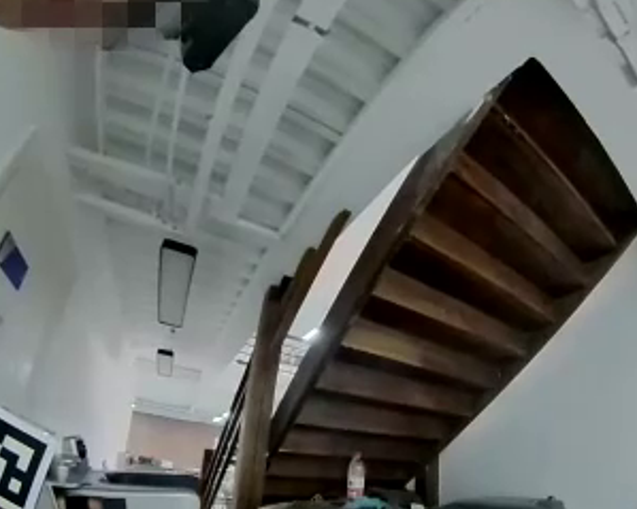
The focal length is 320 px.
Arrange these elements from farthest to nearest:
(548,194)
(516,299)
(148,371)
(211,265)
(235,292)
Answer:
(148,371), (235,292), (211,265), (516,299), (548,194)

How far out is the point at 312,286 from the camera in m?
1.787

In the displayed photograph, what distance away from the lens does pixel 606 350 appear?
4.018 ft

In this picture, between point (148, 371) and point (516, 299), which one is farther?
point (148, 371)

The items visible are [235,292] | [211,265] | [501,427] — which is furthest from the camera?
[235,292]

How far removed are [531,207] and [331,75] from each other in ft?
3.338

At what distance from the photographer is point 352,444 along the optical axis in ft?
5.902

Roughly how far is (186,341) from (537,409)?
12.749 feet

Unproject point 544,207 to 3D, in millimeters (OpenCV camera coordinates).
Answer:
(1000, -272, 1290)

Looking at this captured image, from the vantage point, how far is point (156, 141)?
1.564 metres

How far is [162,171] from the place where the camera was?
1.488 metres

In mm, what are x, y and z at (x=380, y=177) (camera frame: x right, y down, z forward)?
(243, -318, 1338)

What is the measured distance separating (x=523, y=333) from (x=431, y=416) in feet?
2.739

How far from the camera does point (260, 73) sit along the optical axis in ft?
4.312

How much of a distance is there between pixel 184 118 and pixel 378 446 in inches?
85.96

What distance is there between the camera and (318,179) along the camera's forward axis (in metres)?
1.405

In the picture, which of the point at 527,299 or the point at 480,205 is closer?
the point at 480,205

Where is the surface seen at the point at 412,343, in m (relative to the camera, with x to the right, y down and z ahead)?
(0.463, 0.433, 1.510)

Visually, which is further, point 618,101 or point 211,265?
point 211,265

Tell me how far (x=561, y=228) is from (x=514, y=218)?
40.1 cm

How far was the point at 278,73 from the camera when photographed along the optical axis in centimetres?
102.7

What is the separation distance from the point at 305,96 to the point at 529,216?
1085 mm

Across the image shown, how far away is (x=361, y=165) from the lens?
1305 mm
